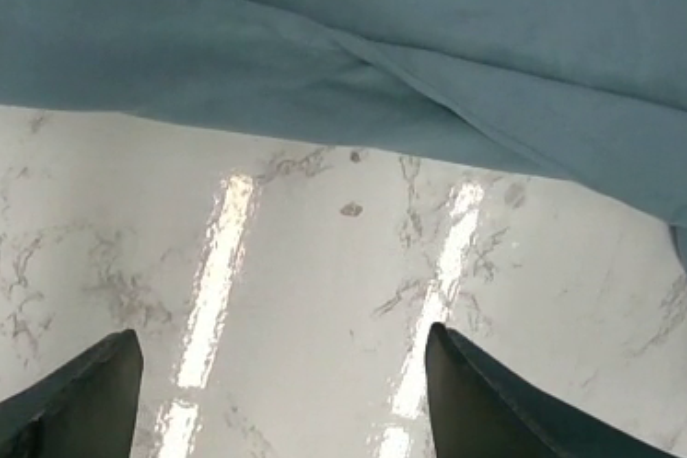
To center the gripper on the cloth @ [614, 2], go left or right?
right

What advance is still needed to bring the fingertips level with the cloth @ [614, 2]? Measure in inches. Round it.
10

